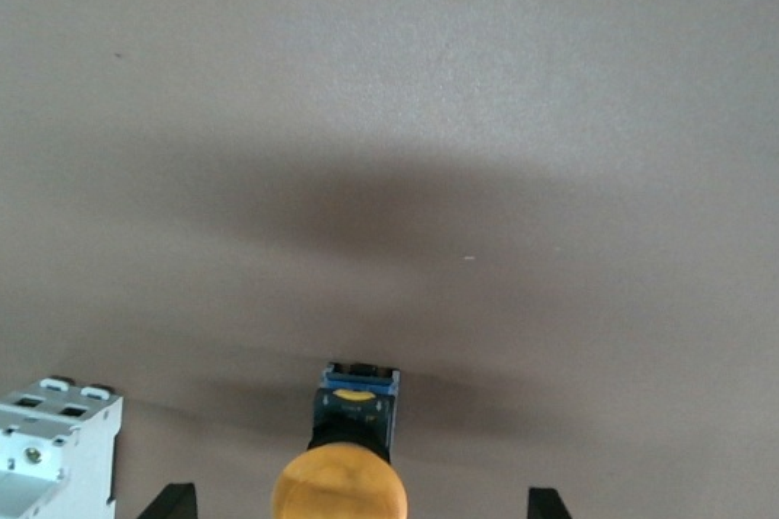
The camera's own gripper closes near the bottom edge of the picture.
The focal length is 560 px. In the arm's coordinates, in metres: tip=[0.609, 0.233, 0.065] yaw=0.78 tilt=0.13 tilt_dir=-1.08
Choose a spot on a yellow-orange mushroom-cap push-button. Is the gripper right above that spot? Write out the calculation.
Yellow-orange mushroom-cap push-button: pixel (337, 497)
Where the gripper would land: (367, 502)
Error right in the picture ≈ -0.008 m
Error up in the picture ≈ 0.006 m
Picture right, in the arm's axes = (cos(yaw), sin(yaw)) = (cos(0.78), sin(0.78)) = (0.711, 0.703)
Picture up, in the arm's axes = (-sin(yaw), cos(yaw)) = (-0.703, 0.711)
Move = error right × picture right + error up × picture up = -0.008 × (0.711, 0.703) + 0.006 × (-0.703, 0.711) = (-0.010, -0.001) m
New position = tip + move = (0.609, 0.233) + (-0.010, -0.001) = (0.599, 0.232) m
Length of the move = √((-0.010)² + (-0.001)²) = 0.010 m
Lined up (within 0.02 m)? 0.010 < 0.02, so yes
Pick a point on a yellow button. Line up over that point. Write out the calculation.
Yellow button: pixel (350, 396)
Where the gripper would land: (367, 502)
Error right in the picture ≈ -0.009 m
Error up in the picture ≈ 0.018 m
Picture right, in the arm's axes = (cos(yaw), sin(yaw)) = (cos(0.78), sin(0.78)) = (0.711, 0.703)
Picture up, in the arm's axes = (-sin(yaw), cos(yaw)) = (-0.703, 0.711)
Move = error right × picture right + error up × picture up = -0.009 × (0.711, 0.703) + 0.018 × (-0.703, 0.711) = (-0.019, 0.006) m
New position = tip + move = (0.609, 0.233) + (-0.019, 0.006) = (0.590, 0.239) m
Length of the move = √((-0.019)² + 0.006²) = 0.01992 m
Lined up before moving (within 0.02 m)? 0.01992 < 0.02, so yes
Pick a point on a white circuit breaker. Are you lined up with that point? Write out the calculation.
White circuit breaker: pixel (28, 502)
Where the gripper would land: (367, 502)
Error right in the picture ≈ -0.117 m
Error up in the picture ≈ -0.013 m
Picture right, in the arm's axes = (cos(yaw), sin(yaw)) = (cos(0.78), sin(0.78)) = (0.711, 0.703)
Picture up, in the arm's axes = (-sin(yaw), cos(yaw)) = (-0.703, 0.711)
Move = error right × picture right + error up × picture up = -0.117 × (0.711, 0.703) + (-0.013) × (-0.703, 0.711) = (-0.074, -0.091) m
New position = tip + move = (0.609, 0.233) + (-0.074, -0.091) = (0.535, 0.142) m
Length of the move = √((-0.074)² + (-0.091)²) = 0.117 m
Lined up (within 0.02 m)? 0.117 ≥ 0.02, so no
